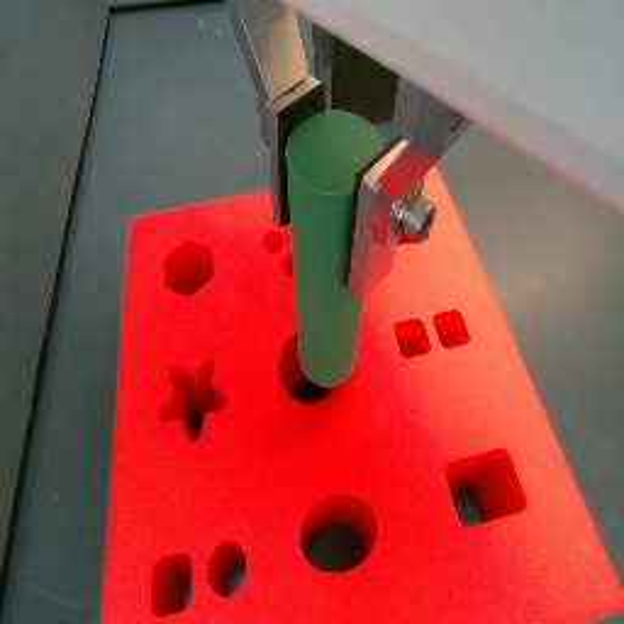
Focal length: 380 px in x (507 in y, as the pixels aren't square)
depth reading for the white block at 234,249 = Not found.
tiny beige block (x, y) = No tiny beige block in this image.
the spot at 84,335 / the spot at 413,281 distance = 24.2 centimetres.
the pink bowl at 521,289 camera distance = Pink bowl not found.
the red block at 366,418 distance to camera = 20.5 centimetres.
